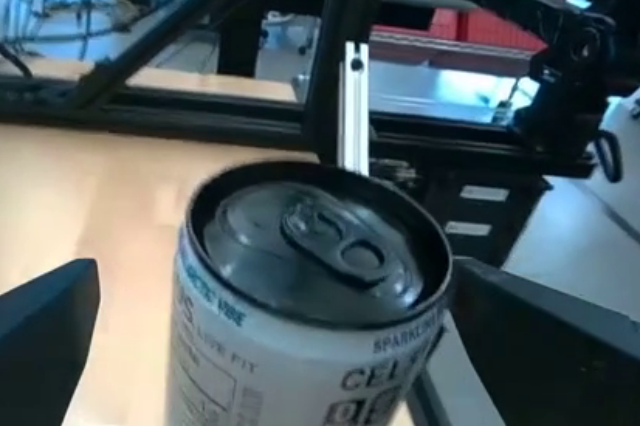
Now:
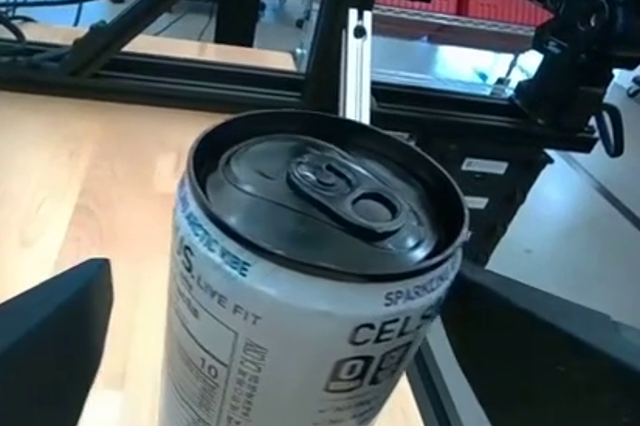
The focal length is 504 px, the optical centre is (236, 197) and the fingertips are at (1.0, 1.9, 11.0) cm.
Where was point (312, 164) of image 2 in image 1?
[304, 214]
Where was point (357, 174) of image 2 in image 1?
[347, 222]
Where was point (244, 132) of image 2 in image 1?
[239, 181]
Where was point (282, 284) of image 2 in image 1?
[275, 334]
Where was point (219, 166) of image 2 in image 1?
[215, 216]
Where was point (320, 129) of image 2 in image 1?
[312, 177]
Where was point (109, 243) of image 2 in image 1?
[111, 279]
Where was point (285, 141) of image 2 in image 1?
[279, 190]
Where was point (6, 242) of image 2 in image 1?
[12, 276]
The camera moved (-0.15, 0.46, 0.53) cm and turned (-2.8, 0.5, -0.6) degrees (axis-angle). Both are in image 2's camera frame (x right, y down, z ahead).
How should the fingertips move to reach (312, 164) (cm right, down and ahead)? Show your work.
In image 1: (304, 214)
Lens distortion: small
With the camera's turn undone = (304, 214) rotated by (2.8, -0.5, 0.6) degrees = (299, 190)
Shift in y = 190 - 164 = 26 px
Pixels from centre = 190 - 197 = -7 px
Depth = (focal length * move down - pixels from centre * move ahead) / shift = (504 * 0.46 - (-7) * 0.53) / 26 = (231.84 - (-3.71)) / 26 = 235.55 / 26 = 9.1 cm
Right of the camera = (x - centre x) * depth / focal length = (312 - 236) * 9.1 / 504 = 1.4 cm
Down from the camera = (y - centre y) * depth / focal length = (164 - 197) * 9.1 / 504 = -0.6 cm
From the fingertips = (right, down, depth) - fingertips = (1.4, -0.6, 9.1) - (1.0, 1.9, 11.0) = (0.4, -2.5, -1.9) cm
Is that point where the fingertips would close? no
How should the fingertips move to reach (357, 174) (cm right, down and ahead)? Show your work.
In image 1: (347, 222)
Lens distortion: small
With the camera's turn undone = (347, 222) rotated by (2.8, -0.5, 0.6) degrees = (342, 198)
Shift in y = 198 - 174 = 24 px
Pixels from centre = 198 - 197 = 1 px
Depth = (focal length * move down - pixels from centre * move ahead) / shift = (504 * 0.46 - 1 * 0.53) / 24 = (231.84 - 0.53) / 24 = 231.31 / 24 = 9.6 cm
Right of the camera = (x - centre x) * depth / focal length = (357 - 236) * 9.6 / 504 = 2.3 cm
Down from the camera = (y - centre y) * depth / focal length = (174 - 197) * 9.6 / 504 = -0.4 cm
From the fingertips = (right, down, depth) - fingertips = (2.3, -0.4, 9.6) - (1.0, 1.9, 11.0) = (1.3, -2.3, -1.4) cm
Is that point where the fingertips would close? no
